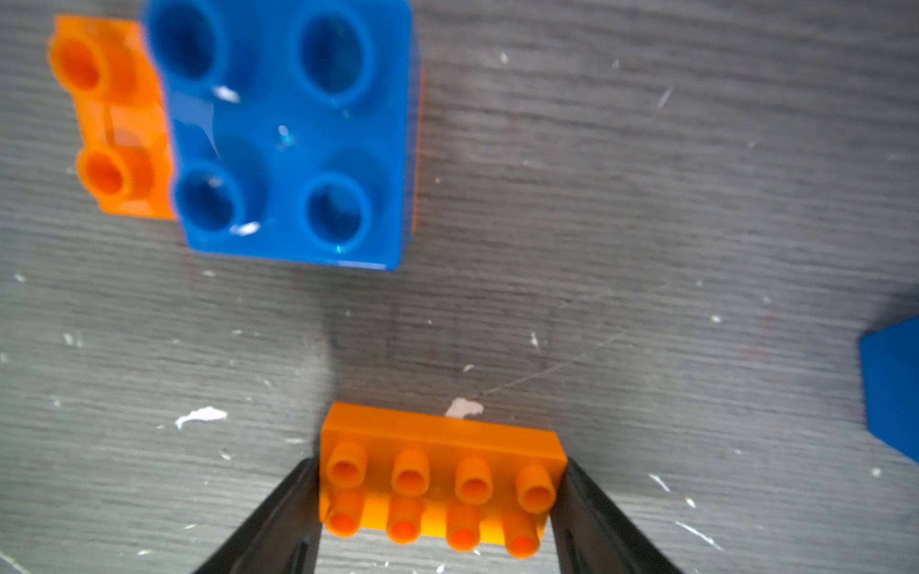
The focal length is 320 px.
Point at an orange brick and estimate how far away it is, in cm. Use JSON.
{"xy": [461, 481], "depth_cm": 7.9}
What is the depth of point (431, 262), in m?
0.08
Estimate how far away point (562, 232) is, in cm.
7.3
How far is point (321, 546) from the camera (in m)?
0.11
